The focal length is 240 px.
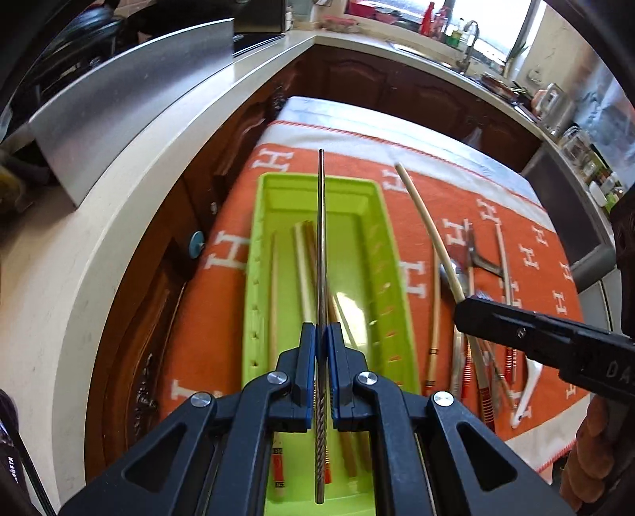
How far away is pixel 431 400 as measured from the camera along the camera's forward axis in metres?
0.065

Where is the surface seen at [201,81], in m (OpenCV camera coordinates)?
(-0.153, -0.251, 0.227)

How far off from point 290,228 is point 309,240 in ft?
0.079

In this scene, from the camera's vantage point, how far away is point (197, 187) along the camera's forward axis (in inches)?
10.45

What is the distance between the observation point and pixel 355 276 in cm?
23.0

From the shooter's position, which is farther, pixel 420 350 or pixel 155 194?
pixel 420 350

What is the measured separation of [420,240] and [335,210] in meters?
0.106

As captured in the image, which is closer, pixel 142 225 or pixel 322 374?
pixel 322 374

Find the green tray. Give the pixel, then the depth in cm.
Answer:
(373, 237), 22.9 cm

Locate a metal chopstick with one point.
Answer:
(322, 237)

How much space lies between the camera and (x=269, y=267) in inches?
8.64

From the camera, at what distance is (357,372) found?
85 mm

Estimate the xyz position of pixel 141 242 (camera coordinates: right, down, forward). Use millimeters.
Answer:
(-159, -25, 181)

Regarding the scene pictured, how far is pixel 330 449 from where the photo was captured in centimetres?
15.4

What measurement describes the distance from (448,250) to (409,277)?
0.255ft

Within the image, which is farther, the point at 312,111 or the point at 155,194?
the point at 312,111

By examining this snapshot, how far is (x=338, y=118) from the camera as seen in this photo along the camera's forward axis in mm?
388

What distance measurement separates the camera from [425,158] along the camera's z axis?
0.361 metres

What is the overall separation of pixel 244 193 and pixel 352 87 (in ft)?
2.657
